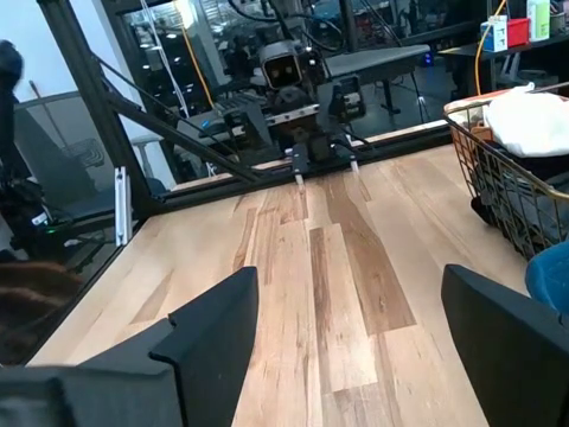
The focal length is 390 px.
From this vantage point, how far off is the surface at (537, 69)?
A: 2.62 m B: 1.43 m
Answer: A: 2.62 m
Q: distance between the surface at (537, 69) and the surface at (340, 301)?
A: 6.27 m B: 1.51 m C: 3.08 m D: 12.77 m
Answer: C: 3.08 m
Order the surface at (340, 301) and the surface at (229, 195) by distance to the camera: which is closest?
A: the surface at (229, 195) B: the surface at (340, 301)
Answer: B: the surface at (340, 301)
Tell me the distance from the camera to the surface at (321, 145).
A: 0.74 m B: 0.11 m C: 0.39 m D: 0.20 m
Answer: A: 0.74 m
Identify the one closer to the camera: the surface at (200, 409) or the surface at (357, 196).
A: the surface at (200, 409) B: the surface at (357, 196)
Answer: A: the surface at (200, 409)
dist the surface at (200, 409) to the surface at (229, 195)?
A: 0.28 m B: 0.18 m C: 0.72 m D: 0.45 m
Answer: C: 0.72 m
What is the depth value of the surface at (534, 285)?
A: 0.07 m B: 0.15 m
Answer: B: 0.15 m
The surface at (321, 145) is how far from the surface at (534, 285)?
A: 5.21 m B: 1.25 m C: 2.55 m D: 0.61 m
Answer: D: 0.61 m
